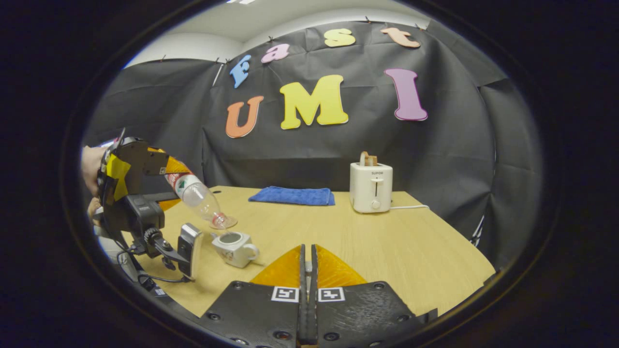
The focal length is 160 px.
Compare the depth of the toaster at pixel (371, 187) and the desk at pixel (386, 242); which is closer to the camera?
desk
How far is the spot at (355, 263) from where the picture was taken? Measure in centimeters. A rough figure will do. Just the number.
23
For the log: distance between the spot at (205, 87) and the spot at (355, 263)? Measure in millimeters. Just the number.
1650
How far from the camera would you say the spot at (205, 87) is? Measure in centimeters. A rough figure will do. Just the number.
89
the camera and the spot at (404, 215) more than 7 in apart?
yes
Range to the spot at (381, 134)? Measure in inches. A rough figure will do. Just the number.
22
